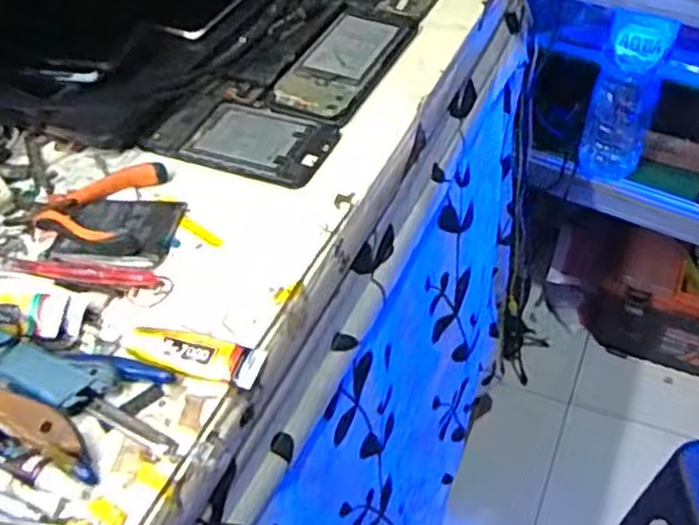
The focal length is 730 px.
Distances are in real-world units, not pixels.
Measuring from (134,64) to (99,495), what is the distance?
1.288 ft

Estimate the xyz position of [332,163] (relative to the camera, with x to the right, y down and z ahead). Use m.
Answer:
(-0.012, -0.080, 0.593)

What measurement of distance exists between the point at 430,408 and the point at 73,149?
502 mm

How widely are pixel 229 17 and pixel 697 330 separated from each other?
97.4 centimetres

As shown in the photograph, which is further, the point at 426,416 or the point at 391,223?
the point at 426,416

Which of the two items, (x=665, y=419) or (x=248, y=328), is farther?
(x=665, y=419)

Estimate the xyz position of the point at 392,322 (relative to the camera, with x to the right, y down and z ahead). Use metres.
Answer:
(0.043, 0.058, 0.708)

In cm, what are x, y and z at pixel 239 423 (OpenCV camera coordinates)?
(-6.7, 10.0, 47.3)

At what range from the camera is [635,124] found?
998mm

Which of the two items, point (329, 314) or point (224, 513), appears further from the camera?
point (329, 314)

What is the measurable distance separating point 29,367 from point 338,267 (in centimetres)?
21.1

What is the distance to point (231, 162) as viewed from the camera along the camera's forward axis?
1.998ft

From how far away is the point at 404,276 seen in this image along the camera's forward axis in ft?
2.259

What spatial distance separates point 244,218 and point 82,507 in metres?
0.226

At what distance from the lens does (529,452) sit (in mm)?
1331

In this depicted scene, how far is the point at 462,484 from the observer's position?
129.7cm

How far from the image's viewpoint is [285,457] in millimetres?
542

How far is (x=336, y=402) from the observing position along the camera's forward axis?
0.629 meters

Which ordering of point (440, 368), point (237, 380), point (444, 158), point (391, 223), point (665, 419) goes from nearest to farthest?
point (237, 380) < point (391, 223) < point (444, 158) < point (440, 368) < point (665, 419)

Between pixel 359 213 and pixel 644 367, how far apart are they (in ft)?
3.444

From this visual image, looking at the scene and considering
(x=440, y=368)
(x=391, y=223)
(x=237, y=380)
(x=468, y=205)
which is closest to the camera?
(x=237, y=380)

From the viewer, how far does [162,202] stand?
596 mm

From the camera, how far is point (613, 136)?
3.344 ft
